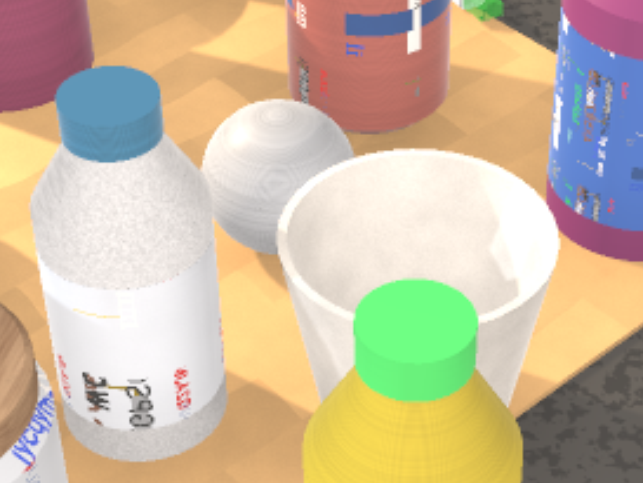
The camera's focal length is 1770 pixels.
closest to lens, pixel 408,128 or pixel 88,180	Pixel 88,180.
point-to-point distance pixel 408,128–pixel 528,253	16.2 centimeters.
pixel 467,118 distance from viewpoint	72.6 centimeters.
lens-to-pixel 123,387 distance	56.4 centimeters.
